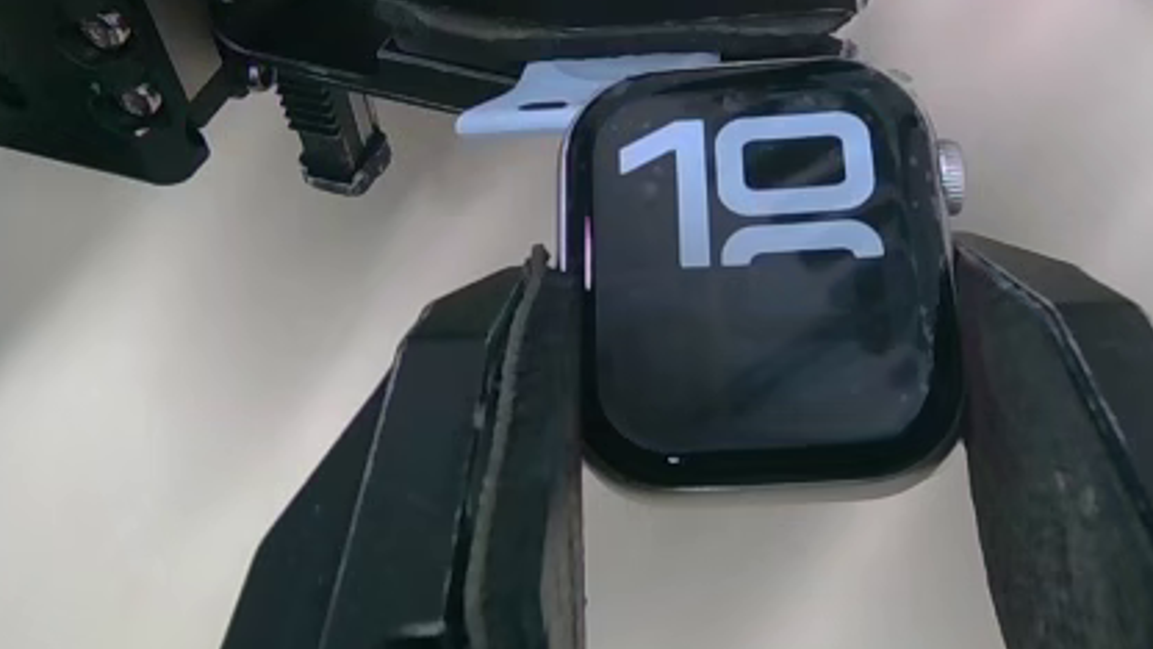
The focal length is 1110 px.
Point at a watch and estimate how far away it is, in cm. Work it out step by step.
Position in the image: (769, 273)
Opposite edges: (748, 68), (776, 488)
Apparent size = sqrt((776 - 748)^2 + (488 - 68)^2) = 421 px
True size: about 3.9 cm
Depth = focal length * true size / apparent size = 1110 * 3.9 / 421 = 10.3 cm
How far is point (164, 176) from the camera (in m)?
0.131
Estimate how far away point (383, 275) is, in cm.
18.9
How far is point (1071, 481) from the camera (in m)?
0.068
